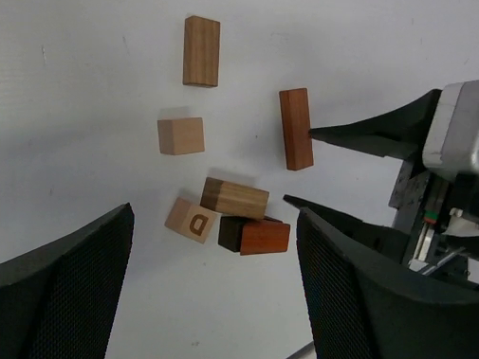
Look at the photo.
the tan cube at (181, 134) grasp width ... 0.040 m
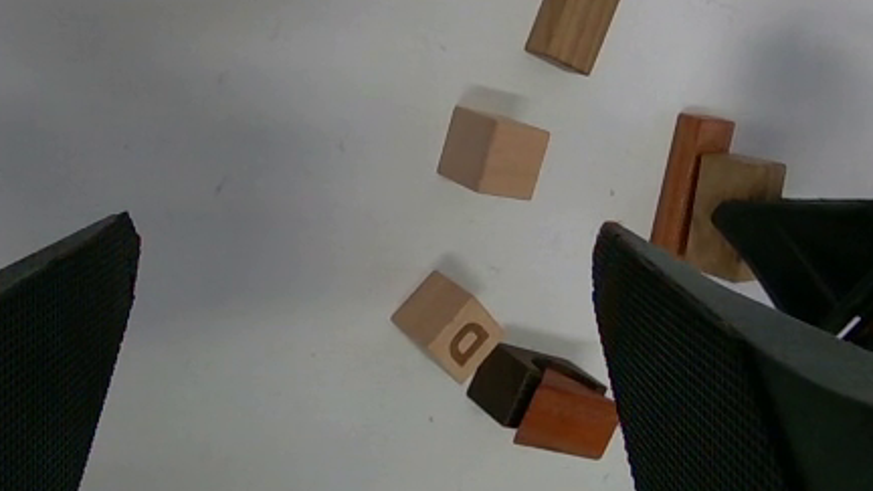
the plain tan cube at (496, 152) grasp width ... 0.041 m
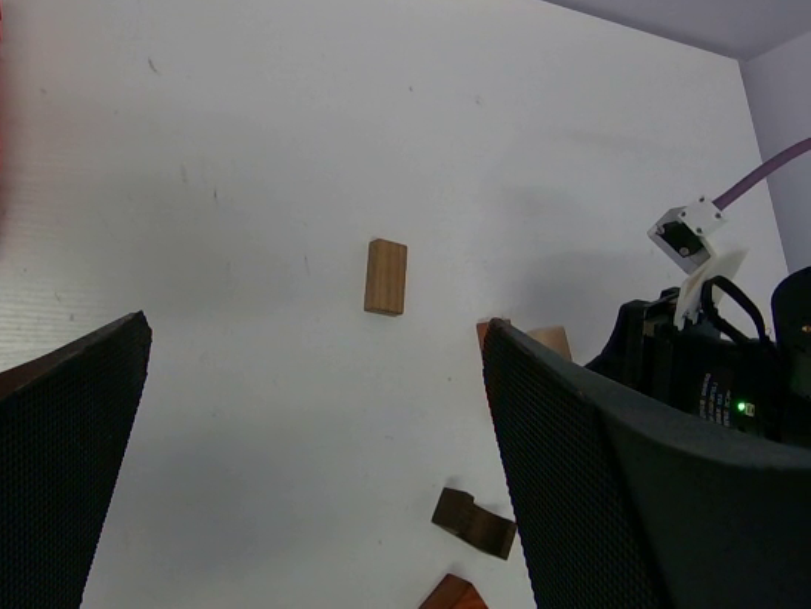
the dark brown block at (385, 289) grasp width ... 0.032 m
